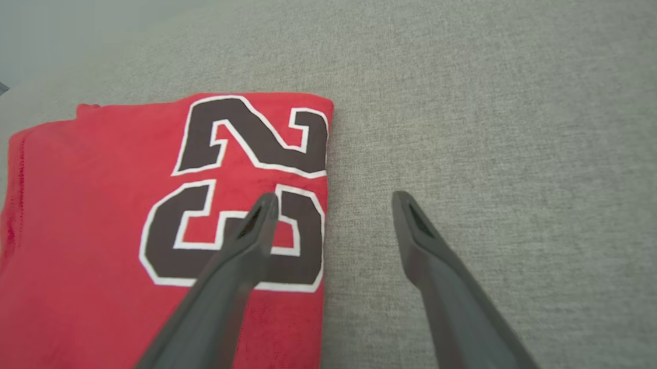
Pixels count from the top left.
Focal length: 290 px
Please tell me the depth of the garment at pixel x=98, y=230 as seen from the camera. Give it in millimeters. 129 mm.
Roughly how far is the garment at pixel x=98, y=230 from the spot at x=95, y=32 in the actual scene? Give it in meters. 0.851 m.
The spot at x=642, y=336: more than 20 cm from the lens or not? No.
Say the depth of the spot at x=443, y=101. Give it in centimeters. 15.0 cm.
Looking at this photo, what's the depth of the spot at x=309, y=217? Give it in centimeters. 12.2 cm.
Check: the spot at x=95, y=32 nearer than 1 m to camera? Yes.
